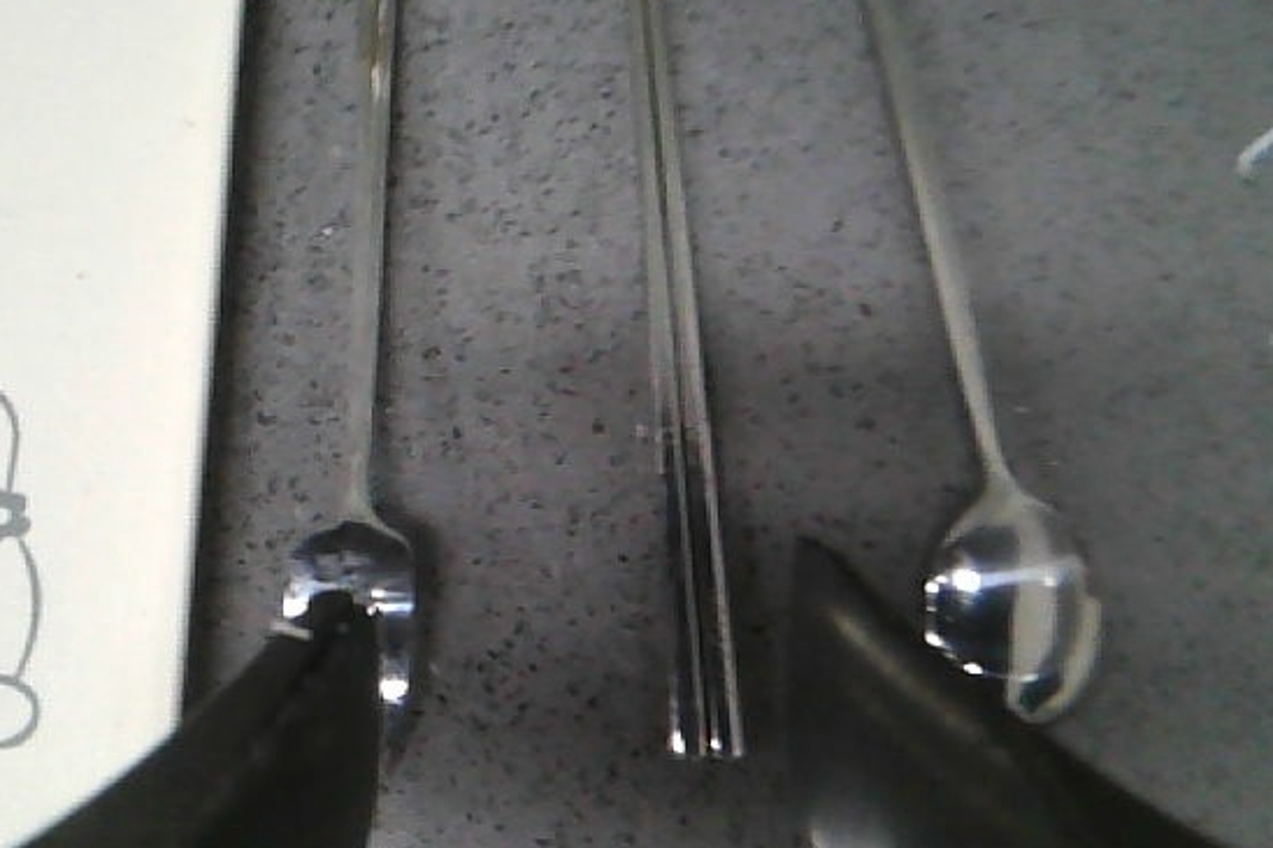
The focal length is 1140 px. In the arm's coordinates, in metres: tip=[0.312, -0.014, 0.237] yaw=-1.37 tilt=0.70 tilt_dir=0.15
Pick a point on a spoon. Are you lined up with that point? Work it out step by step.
Spoon: pixel (1009, 607)
Where the gripper would land, going straight down: (574, 715)
Gap right in the picture ≈ 0.090 m
Gap up in the picture ≈ 0.020 m
Picture right, in the arm's axes = (cos(yaw), sin(yaw)) = (cos(-1.37), sin(-1.37)) = (0.199, -0.980)
Picture up, in the arm's axes = (-sin(yaw), cos(yaw)) = (0.980, 0.199)
Move = gap right * picture right + gap up * picture up = 0.090 * (0.199, -0.980) + 0.020 * (0.980, 0.199) = (0.038, -0.084) m
New position = tip + move = (0.312, -0.014) + (0.038, -0.084) = (0.350, -0.098) m
Distance to move = sqrt(0.038^2 + (-0.084)^2) = 0.092 m
Lined up (within 0.02 m)? 0.092 >= 0.02, so no
